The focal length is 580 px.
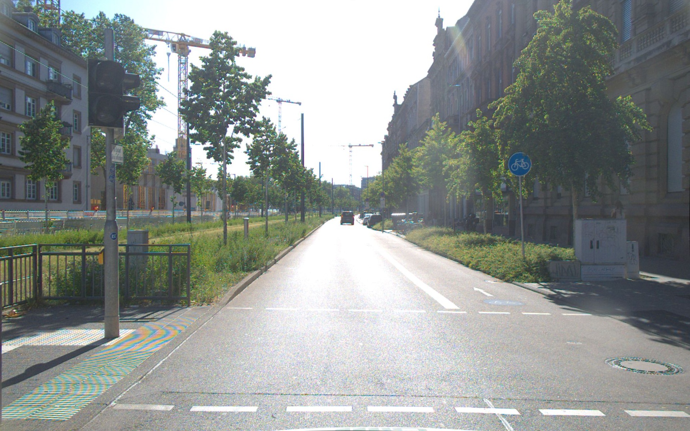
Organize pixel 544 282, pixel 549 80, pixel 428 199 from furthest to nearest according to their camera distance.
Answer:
pixel 428 199, pixel 549 80, pixel 544 282

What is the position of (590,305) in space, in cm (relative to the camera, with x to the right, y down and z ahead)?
(429, 159, 1037)

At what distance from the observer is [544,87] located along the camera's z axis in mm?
15596

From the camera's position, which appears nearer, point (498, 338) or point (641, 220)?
point (498, 338)

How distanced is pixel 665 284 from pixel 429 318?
22.2 ft

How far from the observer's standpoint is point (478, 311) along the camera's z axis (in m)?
9.60

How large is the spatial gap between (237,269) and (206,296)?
12.9 ft

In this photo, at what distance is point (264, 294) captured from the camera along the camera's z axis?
11.0 metres

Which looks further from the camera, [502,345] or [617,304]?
[617,304]

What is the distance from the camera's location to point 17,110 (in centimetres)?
4454

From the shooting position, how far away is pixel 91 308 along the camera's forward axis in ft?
30.2

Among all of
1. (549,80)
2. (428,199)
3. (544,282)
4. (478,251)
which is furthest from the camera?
(428,199)

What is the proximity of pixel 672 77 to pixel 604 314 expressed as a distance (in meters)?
12.2

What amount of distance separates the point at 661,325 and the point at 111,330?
755 centimetres

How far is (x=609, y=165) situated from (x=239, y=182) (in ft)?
214

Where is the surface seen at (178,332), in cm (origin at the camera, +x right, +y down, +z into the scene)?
(-219, 146, 739)

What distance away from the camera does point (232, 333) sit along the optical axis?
7463 millimetres

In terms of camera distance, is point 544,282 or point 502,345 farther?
point 544,282

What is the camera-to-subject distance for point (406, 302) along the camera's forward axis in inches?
406

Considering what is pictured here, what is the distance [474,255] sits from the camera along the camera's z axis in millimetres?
19031

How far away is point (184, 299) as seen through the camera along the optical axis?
941cm

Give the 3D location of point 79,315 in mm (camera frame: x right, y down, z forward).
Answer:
(-4034, 1466, 8636)

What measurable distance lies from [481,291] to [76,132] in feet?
169
